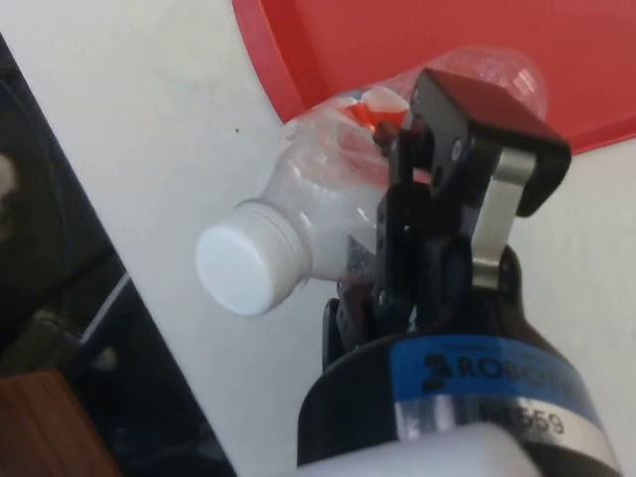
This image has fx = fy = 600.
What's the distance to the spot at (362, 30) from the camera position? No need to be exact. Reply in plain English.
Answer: Somewhere near 41 centimetres.
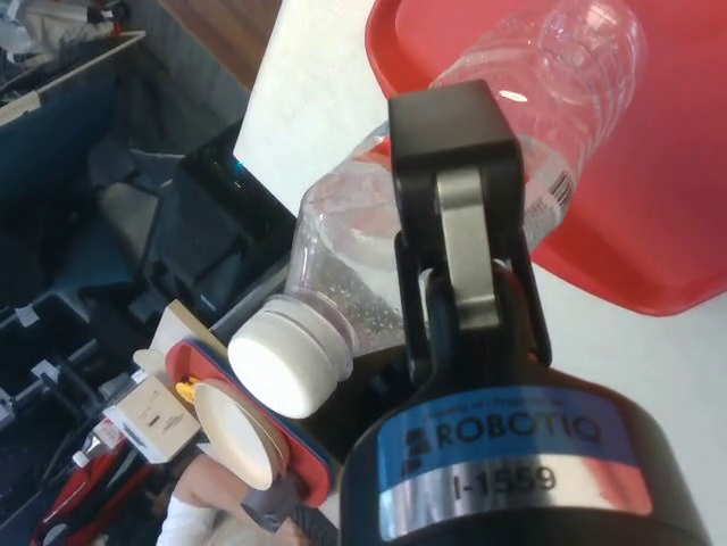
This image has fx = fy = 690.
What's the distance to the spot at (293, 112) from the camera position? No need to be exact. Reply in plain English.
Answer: Somewhere near 55 centimetres.
